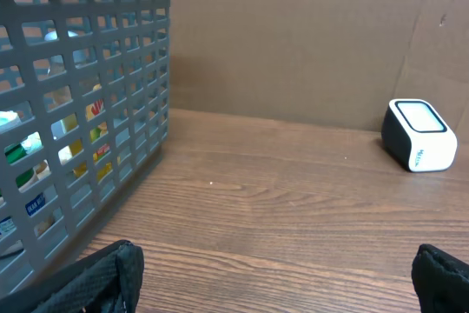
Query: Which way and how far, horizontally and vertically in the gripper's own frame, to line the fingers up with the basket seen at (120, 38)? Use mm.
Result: Left by 146 millimeters and up by 56 millimeters.
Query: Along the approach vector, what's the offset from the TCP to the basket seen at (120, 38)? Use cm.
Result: 21.5 centimeters.
